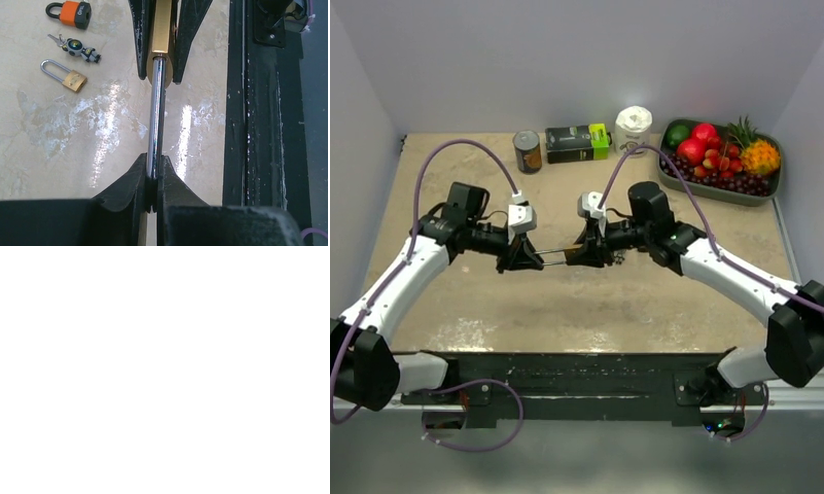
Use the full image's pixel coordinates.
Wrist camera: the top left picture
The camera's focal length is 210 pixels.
Camera distance of the point at (42, 166)?
1. 42.3 inches
2. 22.3 inches
3. 80.1 inches
4. 11.8 inches
Answer: 4
Estimate the distance between the camera and the orange padlock seen at (75, 14).
1. 3.1 inches
2. 6.6 inches
3. 1.5 inches
4. 14.1 inches
Answer: 4
Hey, which is nearer the camera, the small brass padlock seen at (70, 79) or the long steel shackle seen at (156, 117)?
1. the small brass padlock
2. the long steel shackle
Answer: 2
Next: the point at (117, 65) or the point at (1, 152), which is closer to the camera?
1. the point at (1, 152)
2. the point at (117, 65)
Answer: 1
How far from the point at (42, 166) is the small brass padlock seen at (70, 79)?
1. 8.1 inches
2. 5.4 inches
Answer: 2
